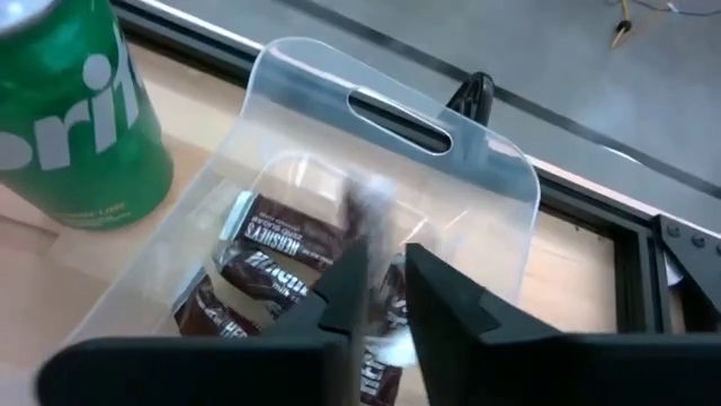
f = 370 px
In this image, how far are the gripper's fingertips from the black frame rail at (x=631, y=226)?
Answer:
22.7 centimetres
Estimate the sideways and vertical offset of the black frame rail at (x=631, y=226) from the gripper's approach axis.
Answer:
17.7 centimetres to the right / 4.8 centimetres down
